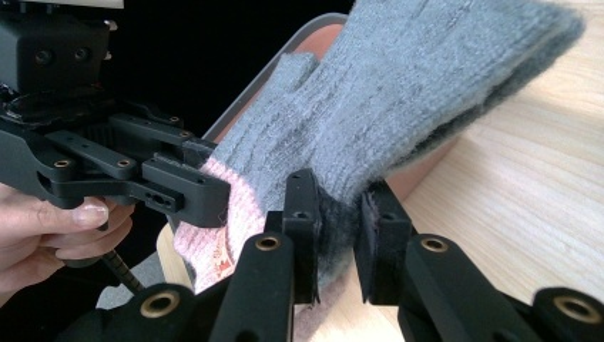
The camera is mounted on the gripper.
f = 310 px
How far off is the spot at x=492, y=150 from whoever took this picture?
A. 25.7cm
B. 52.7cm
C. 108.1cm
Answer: A
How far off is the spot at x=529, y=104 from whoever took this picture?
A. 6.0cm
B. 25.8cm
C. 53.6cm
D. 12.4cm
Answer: B
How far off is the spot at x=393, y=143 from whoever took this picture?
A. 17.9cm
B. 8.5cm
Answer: B
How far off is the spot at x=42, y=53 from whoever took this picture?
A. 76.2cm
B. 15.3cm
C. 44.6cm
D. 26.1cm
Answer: B
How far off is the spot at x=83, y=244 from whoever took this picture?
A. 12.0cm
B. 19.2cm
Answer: B
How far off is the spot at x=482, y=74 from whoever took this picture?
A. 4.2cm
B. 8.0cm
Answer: B
